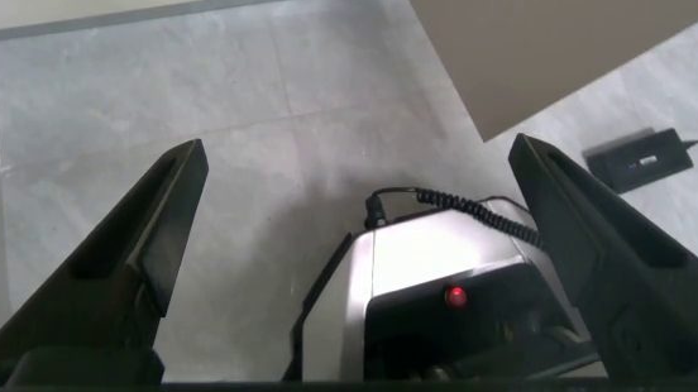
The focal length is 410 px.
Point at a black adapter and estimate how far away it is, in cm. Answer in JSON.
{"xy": [650, 157], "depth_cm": 87.5}
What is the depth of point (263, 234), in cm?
79.0
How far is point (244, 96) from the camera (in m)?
0.86
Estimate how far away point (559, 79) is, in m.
0.53
